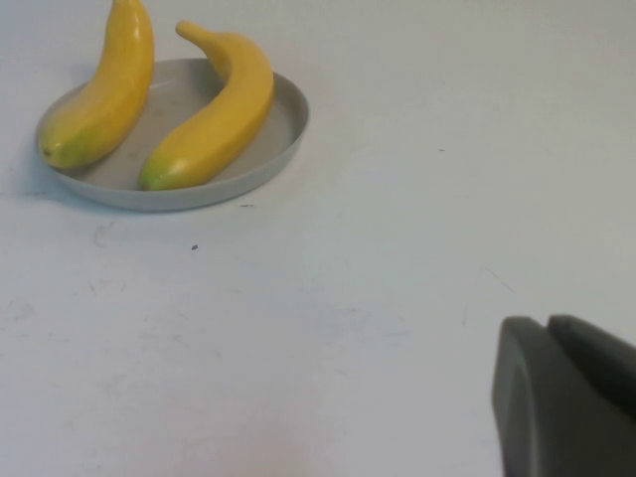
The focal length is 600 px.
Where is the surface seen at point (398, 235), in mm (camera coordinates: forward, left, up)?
(320, -48, 6)

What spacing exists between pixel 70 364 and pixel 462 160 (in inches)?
9.82

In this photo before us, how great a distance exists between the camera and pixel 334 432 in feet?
0.77

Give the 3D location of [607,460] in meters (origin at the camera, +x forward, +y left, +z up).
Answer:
(0.069, -0.034, -0.025)

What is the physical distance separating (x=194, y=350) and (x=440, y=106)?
25.3 centimetres

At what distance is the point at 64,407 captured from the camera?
0.801ft

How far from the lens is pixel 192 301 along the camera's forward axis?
286 millimetres

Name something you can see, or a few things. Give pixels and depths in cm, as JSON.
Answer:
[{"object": "grey-blue plate", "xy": [283, 130], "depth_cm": 38.7}, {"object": "bananas", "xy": [220, 110], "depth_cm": 35.2}]

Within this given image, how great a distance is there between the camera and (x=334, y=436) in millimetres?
234

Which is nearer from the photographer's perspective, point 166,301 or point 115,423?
point 115,423

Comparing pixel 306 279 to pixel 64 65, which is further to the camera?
pixel 64 65

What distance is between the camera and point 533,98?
0.42 metres

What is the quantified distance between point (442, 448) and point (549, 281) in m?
0.11

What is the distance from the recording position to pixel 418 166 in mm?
367

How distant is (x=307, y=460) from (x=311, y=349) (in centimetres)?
5.2

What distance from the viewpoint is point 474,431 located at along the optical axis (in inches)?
9.26

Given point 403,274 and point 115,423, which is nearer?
point 115,423

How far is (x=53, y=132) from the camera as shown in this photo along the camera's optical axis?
1.114 ft
